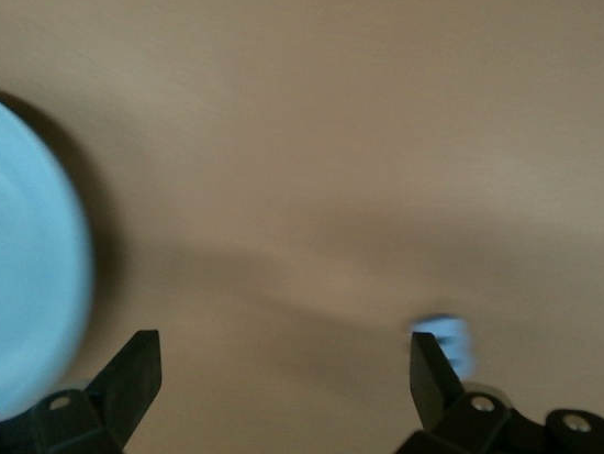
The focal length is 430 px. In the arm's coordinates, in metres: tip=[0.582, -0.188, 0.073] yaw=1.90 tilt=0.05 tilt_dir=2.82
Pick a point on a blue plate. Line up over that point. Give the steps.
Blue plate: at (24, 255)
Spot straight below the gripper: (290, 296)
Gap right in the image ≈ -0.146 m
Gap up in the image ≈ 0.029 m
Image right, in the arm's axes = (cos(yaw), sin(yaw)) = (cos(1.90), sin(1.90)) = (-0.323, 0.946)
Image up, in the arm's axes = (-sin(yaw), cos(yaw)) = (-0.946, -0.323)
Move = gap right * image right + gap up * image up = -0.146 * (-0.323, 0.946) + 0.029 * (-0.946, -0.323) = (0.020, -0.147) m
Target = tip + move = (0.582, -0.188) + (0.020, -0.147) = (0.602, -0.335) m
Distance to move = sqrt(0.020^2 + (-0.147)^2) = 0.148 m
Lined up before moving (within 0.02 m)? 0.148 >= 0.02, so no
